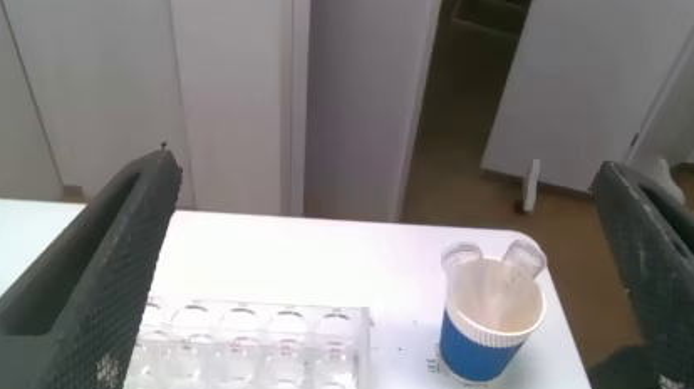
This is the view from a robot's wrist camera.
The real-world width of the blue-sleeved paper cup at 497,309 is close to 75 mm.
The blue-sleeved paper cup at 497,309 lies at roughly 430 mm from the camera.
